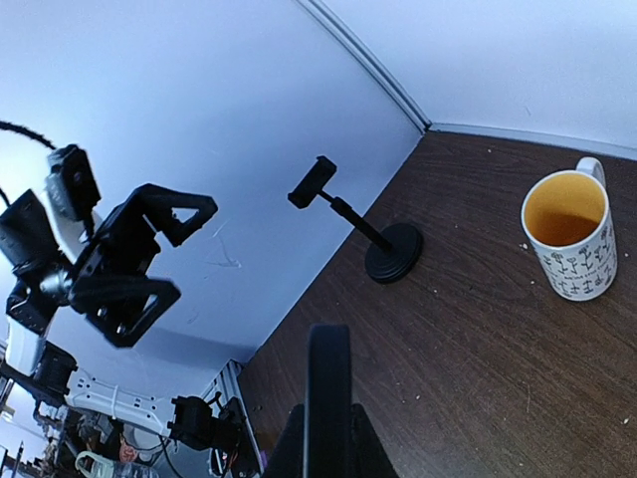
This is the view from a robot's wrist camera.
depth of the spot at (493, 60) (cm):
41.8
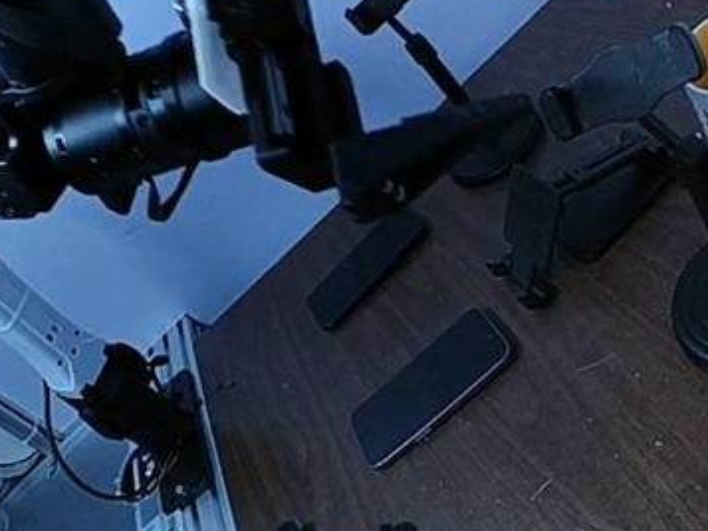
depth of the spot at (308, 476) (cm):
56.7
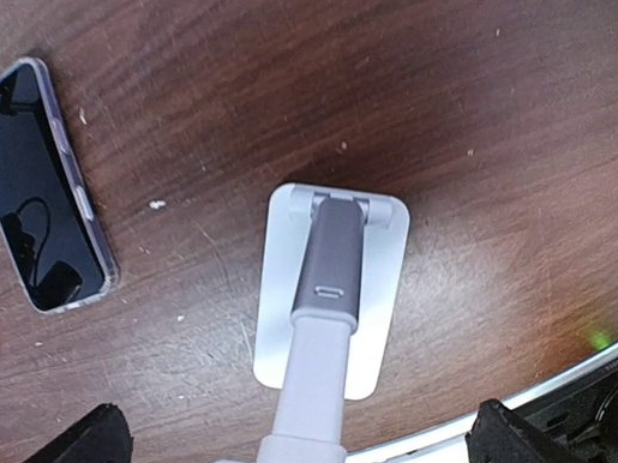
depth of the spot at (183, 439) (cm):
23.5
